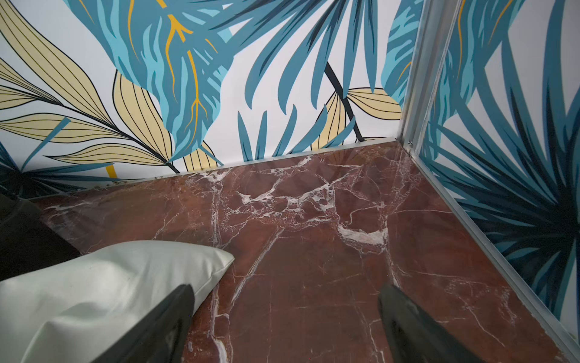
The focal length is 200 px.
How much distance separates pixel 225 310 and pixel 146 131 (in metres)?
0.378

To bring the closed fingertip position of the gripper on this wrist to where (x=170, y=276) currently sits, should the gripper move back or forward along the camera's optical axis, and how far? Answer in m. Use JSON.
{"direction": "forward", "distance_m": 0.110}

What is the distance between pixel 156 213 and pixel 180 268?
0.213 meters

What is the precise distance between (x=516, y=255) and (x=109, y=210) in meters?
0.668

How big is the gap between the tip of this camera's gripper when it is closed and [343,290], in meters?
0.172

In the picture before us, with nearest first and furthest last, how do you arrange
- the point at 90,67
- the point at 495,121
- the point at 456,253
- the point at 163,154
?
1. the point at 456,253
2. the point at 495,121
3. the point at 90,67
4. the point at 163,154

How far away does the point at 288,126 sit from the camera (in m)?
0.438

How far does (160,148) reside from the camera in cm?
45.6

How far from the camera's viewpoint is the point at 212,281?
24.1 cm

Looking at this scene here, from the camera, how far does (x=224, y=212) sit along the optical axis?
355 mm

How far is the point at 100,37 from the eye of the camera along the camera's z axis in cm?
33.1

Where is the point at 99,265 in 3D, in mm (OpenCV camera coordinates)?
(-165, 72, 181)

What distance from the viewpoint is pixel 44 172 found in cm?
48.2

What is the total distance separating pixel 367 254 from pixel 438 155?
26.0 cm

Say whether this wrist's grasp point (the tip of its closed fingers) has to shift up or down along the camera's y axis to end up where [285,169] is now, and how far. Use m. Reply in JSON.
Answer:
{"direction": "up", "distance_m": 0.068}

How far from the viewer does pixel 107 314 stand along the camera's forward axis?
166 millimetres

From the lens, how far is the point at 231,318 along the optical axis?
0.236 m

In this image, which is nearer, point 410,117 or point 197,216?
point 197,216

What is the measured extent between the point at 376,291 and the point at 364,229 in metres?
0.078

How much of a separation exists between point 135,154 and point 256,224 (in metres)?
0.345

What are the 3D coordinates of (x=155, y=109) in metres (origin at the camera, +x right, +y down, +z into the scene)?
(-0.258, -0.127, 0.405)

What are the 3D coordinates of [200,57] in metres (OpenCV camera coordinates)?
(-0.148, -0.196, 0.355)

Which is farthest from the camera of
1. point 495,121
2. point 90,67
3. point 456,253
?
point 90,67

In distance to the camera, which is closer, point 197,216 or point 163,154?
point 197,216

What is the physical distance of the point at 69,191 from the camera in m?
0.516

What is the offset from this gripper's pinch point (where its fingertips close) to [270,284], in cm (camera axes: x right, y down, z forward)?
(-1.9, 7.3, 16.1)

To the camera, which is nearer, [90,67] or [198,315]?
[198,315]
